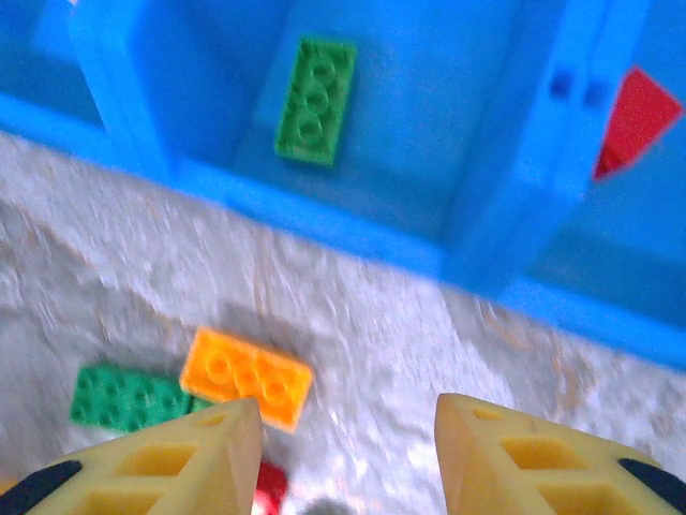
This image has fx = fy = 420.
* **offset from gripper axis to the green brick at (314,101) (cm; positive means right and down):** (-1.6, -5.2)
